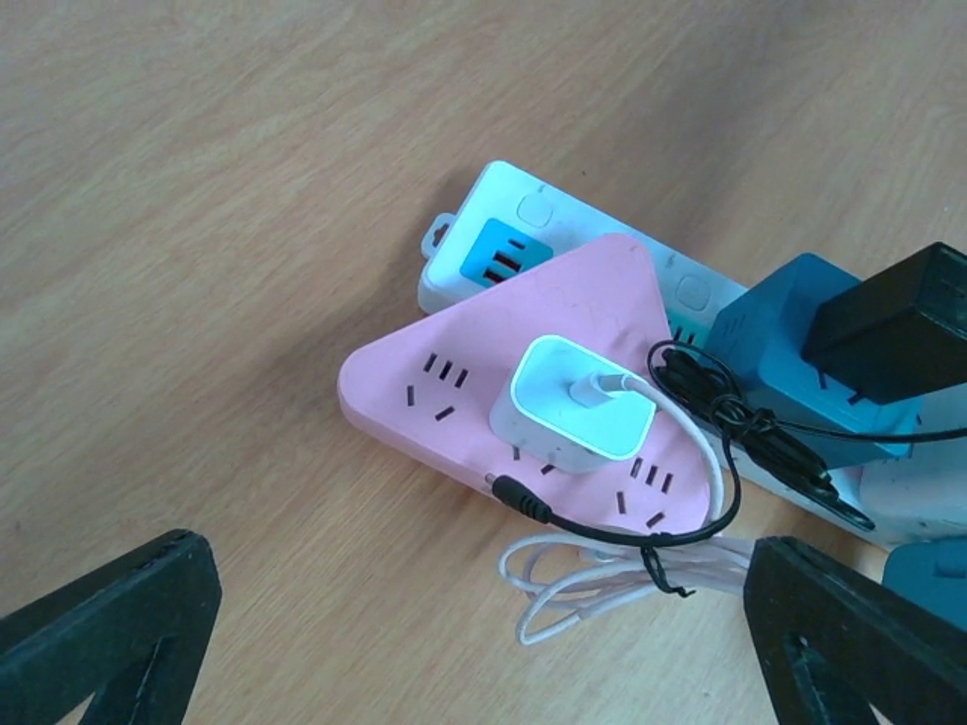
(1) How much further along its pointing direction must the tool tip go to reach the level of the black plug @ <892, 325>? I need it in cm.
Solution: Something like 9 centimeters.
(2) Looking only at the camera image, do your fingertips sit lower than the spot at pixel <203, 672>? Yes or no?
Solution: No.
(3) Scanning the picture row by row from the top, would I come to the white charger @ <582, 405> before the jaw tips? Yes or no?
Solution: Yes.
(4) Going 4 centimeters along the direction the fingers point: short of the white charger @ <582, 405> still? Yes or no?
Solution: yes
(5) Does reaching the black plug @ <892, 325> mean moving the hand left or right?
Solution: Should be right.
